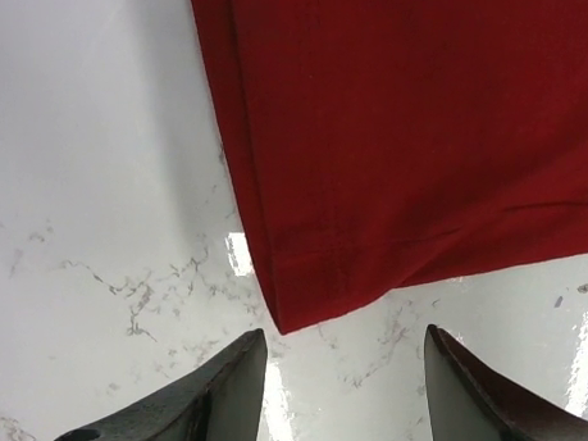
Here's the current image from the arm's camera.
If the gripper's lateral error is its position minus the marble near (91, 266)'s, with leftward positive in the camera view, is that error negative or positive? Answer: negative
The marble near (91, 266) would linger in the frame longest under a pan in which direction, right or left? Answer: left
